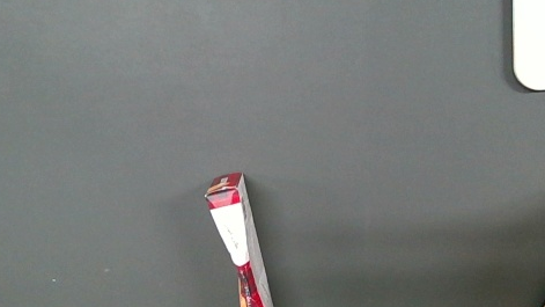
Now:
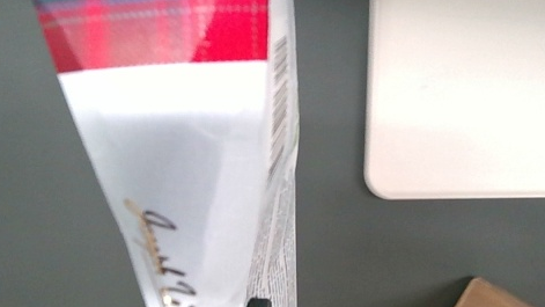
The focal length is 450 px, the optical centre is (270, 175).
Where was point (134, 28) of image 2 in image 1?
moved
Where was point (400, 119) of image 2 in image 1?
[544, 13]
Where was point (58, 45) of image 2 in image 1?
moved
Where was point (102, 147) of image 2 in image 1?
moved
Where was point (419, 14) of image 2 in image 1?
out of view
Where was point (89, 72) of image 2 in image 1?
moved
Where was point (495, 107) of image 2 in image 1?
out of view
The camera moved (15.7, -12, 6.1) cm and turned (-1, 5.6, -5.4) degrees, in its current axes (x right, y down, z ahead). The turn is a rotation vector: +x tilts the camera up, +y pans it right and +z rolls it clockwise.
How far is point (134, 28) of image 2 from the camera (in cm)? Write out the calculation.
Match in image 1: it moved, so can't triangulate
Depth ≈ 8.1 cm
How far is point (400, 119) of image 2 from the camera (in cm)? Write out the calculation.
Match in image 1: (544, 13)
Lens distortion: small
Corrected for the turn = (544, 13) rotated by (1, -5.6, 5.4) degrees = (502, 36)
Shift in x = 502 - 400 = 102 px
Pixels from centre = 502 - 270 = 232 px
Depth = (focal length * move right - pixels from centre * move ahead) / shift = (450 * 15.7 - 232 * 6.1) / 102 = (7065 - 1415.2) / 102 = 5649.8 / 102 = 55.4 cm
